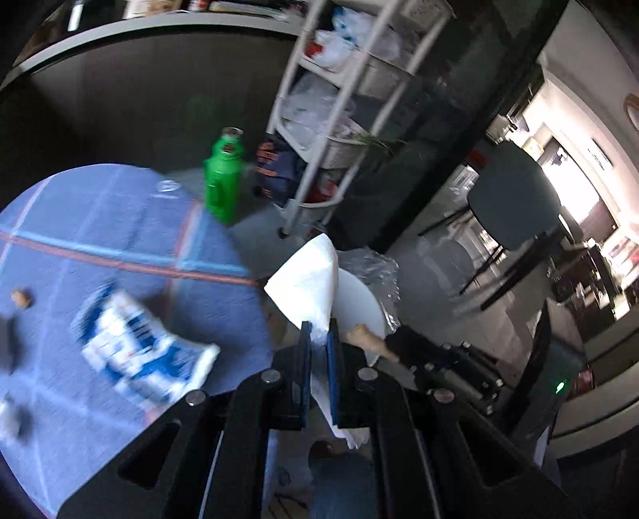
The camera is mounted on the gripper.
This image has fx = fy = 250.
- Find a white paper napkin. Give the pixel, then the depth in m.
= (306, 284), 0.145 m
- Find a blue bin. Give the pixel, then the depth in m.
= no blue bin in view
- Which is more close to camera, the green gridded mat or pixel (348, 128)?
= no green gridded mat in view
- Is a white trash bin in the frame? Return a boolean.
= true
